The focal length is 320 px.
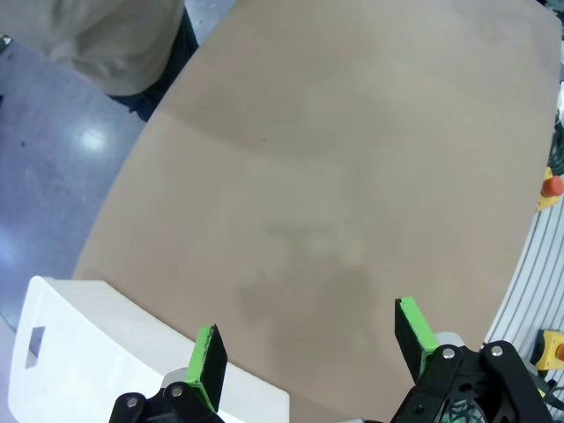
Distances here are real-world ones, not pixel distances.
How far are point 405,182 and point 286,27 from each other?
0.306 m

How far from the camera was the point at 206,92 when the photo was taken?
451mm

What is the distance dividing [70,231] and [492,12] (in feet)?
6.452

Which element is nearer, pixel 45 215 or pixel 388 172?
pixel 388 172

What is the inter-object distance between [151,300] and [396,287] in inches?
13.47

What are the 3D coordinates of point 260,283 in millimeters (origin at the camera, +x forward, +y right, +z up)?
(416, -29, -88)

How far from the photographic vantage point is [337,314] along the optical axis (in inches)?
15.87

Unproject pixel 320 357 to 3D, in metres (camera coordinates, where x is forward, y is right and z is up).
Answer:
(0.399, 0.051, -0.188)

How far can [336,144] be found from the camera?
42.7cm

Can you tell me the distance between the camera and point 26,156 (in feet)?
5.236

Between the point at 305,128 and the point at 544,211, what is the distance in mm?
533

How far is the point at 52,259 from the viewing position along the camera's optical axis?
4.919ft

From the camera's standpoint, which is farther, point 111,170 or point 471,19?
point 111,170

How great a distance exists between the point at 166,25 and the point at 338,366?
0.601 m

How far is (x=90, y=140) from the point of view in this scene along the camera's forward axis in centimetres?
154.4

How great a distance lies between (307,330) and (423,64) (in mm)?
431

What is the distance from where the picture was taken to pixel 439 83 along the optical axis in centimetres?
42.5

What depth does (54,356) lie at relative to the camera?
0.349 meters

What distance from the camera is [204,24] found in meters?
1.478

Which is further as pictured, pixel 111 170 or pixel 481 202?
pixel 111 170

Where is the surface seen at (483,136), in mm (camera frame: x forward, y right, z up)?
(411, 306, 122)
